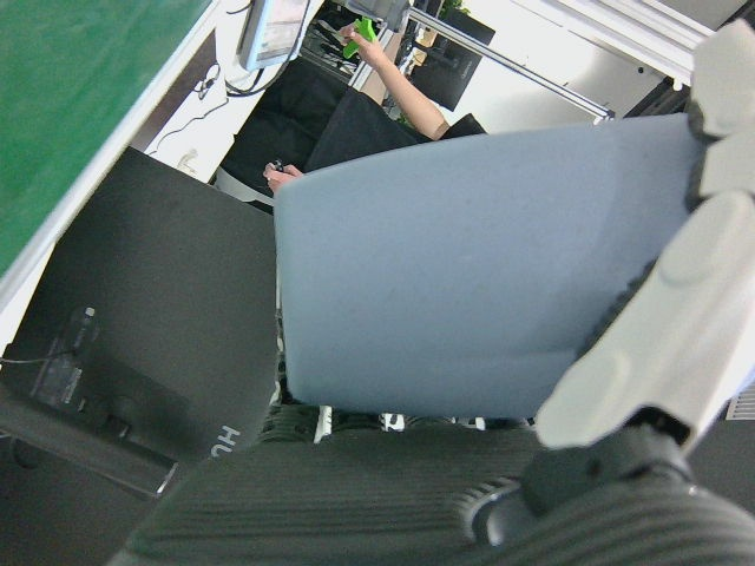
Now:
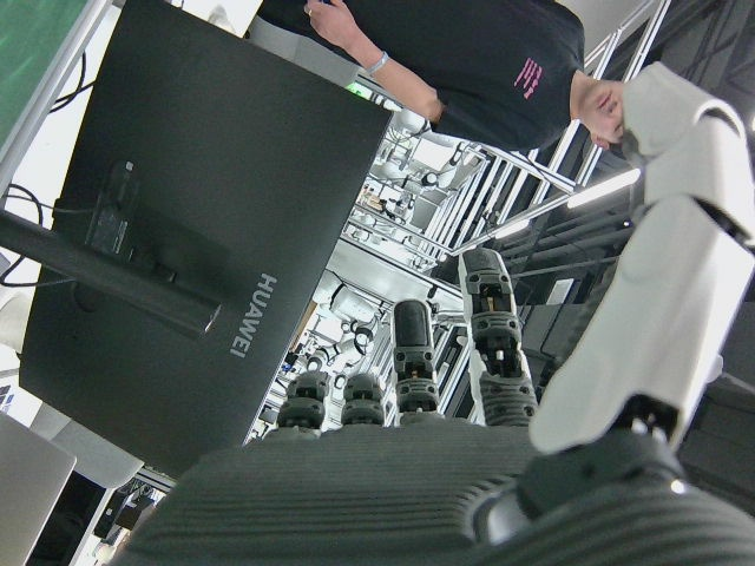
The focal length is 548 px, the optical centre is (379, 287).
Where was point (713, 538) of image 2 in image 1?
on the gripper
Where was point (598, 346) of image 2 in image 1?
on the gripper
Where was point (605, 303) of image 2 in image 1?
on the gripper
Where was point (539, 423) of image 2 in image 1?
on the gripper
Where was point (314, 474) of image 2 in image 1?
on the gripper
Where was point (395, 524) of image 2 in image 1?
on the gripper
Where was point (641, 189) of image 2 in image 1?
on the gripper
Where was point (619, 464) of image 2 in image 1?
on the gripper
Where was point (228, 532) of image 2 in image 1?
on the gripper
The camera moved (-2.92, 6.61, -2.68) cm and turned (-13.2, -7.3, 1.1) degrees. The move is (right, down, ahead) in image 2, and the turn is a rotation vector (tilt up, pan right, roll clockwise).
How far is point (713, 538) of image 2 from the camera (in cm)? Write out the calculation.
Same point in image 1: it moves with the camera, so can't triangulate
Depth by eye ≈ 5.9 cm
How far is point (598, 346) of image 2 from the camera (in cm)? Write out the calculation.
Same point in image 1: it moves with the camera, so can't triangulate
Depth by eye ≈ 7.6 cm
